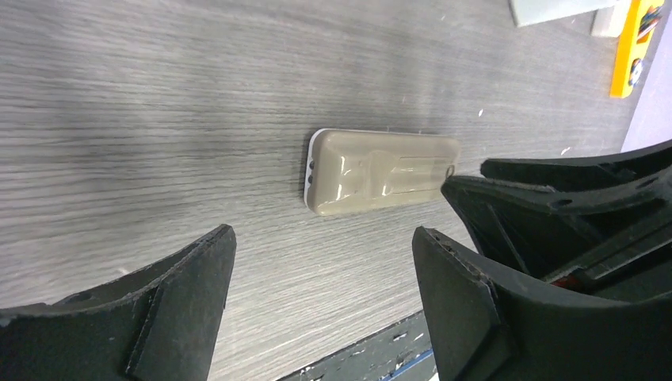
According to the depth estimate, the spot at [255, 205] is 18.6 centimeters from the camera.
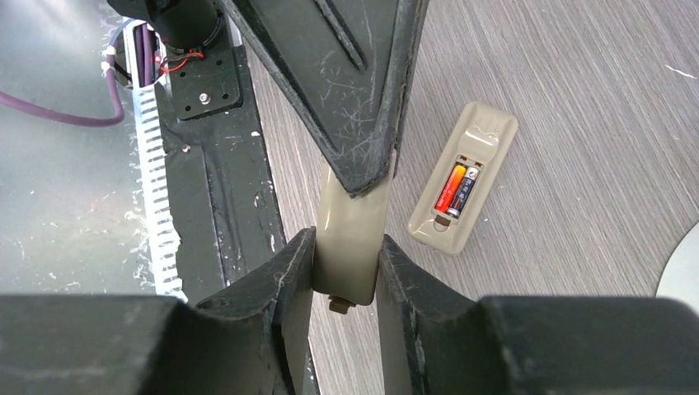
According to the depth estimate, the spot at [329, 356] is 29.5 centimeters from the camera.
